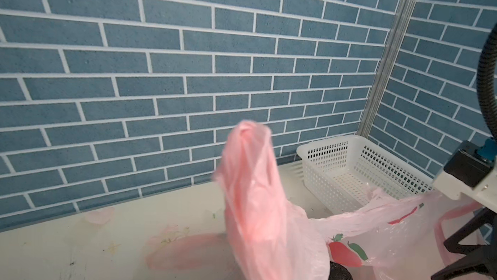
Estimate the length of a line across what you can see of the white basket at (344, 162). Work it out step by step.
Physical span: about 28.7 cm
Opposite edges: (304, 183), (401, 159)
Apparent span = sqrt((401 - 304)^2 + (183 - 159)^2) = 100 px
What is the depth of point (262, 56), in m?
0.58
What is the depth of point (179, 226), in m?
0.51
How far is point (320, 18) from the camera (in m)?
0.61
